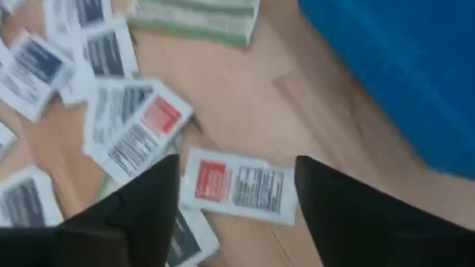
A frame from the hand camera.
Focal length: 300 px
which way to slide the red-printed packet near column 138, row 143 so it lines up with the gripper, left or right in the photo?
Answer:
Right.
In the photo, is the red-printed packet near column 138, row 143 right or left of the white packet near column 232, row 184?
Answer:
Left.
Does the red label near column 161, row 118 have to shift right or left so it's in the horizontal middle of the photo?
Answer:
Right.
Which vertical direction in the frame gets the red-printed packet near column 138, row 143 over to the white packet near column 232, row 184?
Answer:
Down.
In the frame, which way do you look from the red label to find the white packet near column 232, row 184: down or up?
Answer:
Down.
